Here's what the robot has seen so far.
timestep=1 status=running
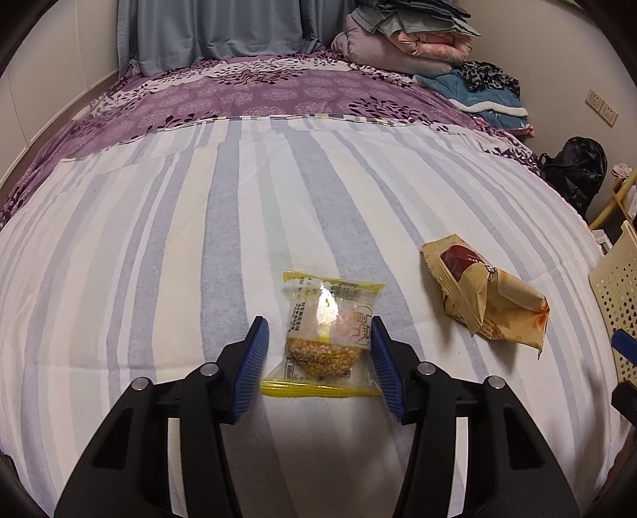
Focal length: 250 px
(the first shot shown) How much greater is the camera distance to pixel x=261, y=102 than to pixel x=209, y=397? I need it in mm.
432 mm
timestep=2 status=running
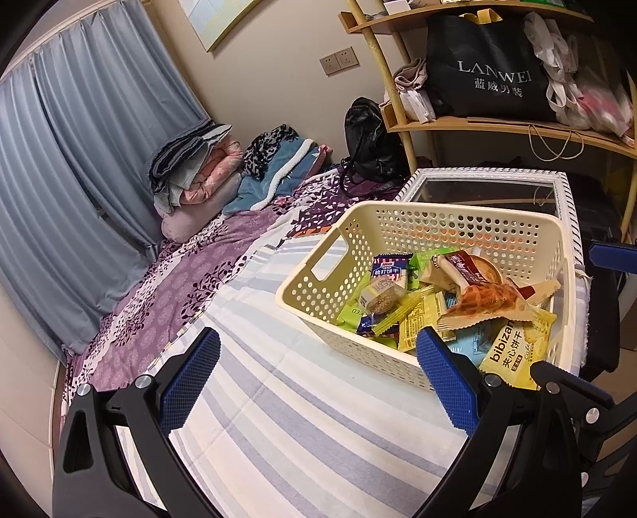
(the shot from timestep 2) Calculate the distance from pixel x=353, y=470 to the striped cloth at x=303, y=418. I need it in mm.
90 mm
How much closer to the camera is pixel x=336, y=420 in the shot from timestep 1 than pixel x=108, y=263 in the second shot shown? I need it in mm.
966 mm
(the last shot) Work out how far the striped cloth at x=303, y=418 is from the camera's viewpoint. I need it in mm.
244 mm
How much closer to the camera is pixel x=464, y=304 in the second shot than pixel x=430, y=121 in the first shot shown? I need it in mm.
421 mm
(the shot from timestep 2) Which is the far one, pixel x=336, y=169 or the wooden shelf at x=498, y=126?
pixel x=336, y=169
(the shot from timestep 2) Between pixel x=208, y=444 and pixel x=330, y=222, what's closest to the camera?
pixel x=208, y=444
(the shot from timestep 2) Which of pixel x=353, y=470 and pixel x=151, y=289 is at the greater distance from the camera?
pixel x=151, y=289
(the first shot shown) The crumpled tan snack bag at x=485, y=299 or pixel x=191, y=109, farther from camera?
pixel x=191, y=109
